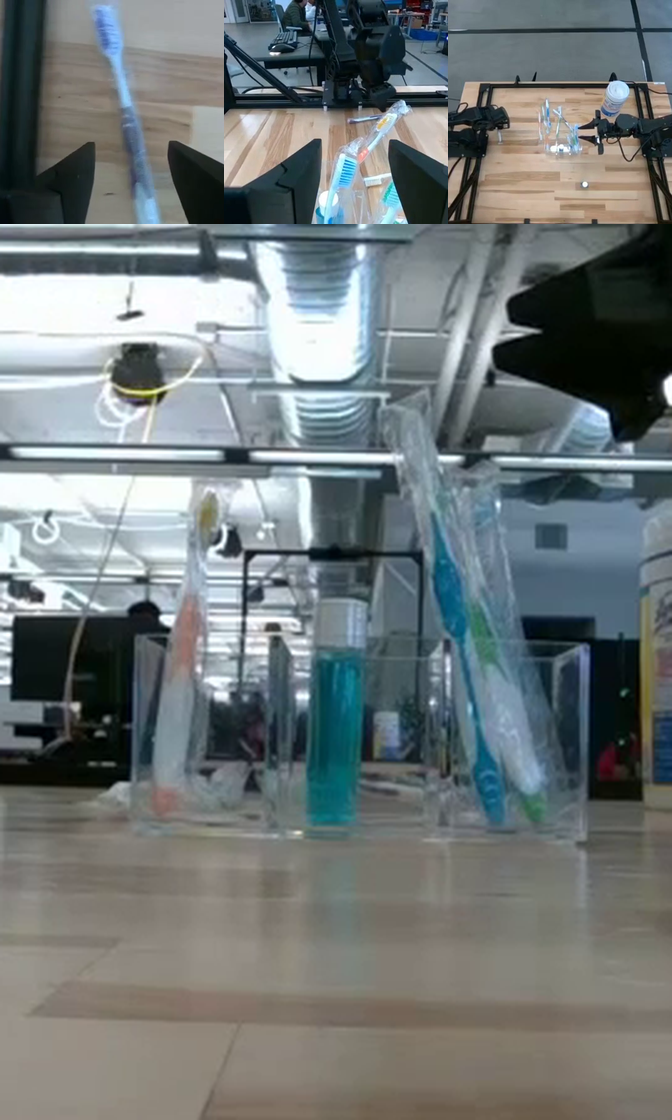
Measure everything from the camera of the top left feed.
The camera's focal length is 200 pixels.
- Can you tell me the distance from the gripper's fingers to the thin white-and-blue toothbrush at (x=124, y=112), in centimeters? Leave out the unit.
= 3.6
